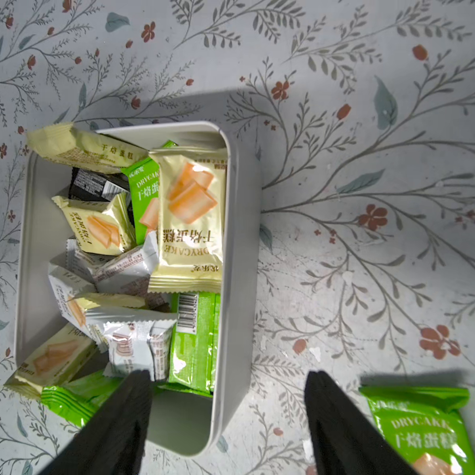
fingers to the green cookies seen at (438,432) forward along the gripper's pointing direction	2.2 cm
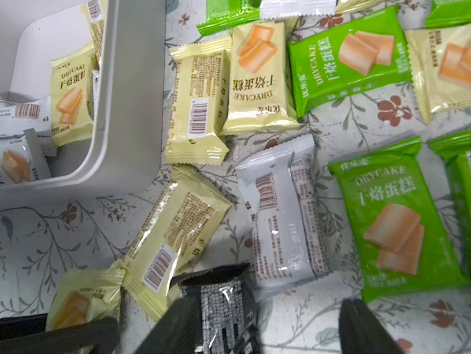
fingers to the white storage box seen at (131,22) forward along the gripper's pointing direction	16.8 cm
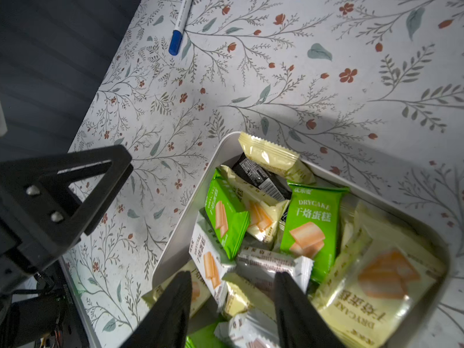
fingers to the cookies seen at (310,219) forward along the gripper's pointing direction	7.6 cm
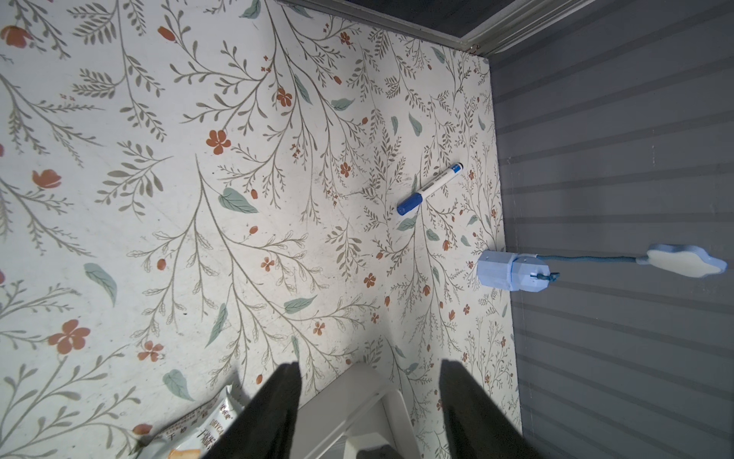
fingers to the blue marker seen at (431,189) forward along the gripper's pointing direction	28.1 cm
